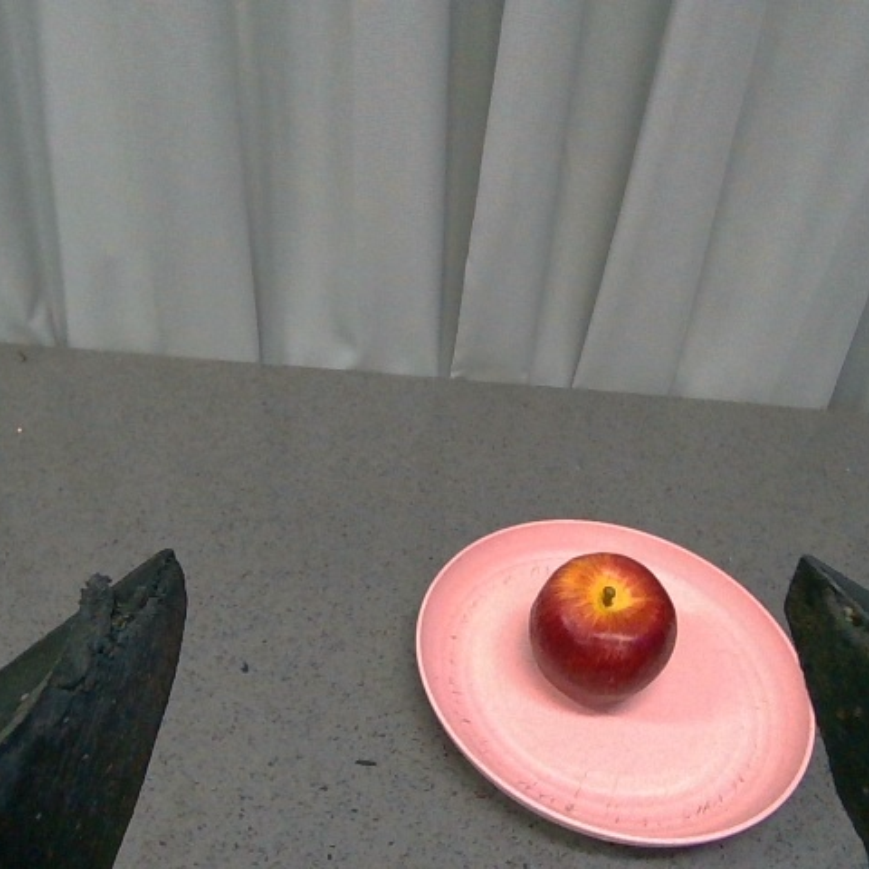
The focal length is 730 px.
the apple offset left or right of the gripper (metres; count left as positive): -0.090
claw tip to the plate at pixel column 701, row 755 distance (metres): 0.353
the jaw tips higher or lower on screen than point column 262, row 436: lower
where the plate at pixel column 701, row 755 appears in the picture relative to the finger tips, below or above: below
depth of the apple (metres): 0.385
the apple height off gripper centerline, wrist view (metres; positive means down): 0.202
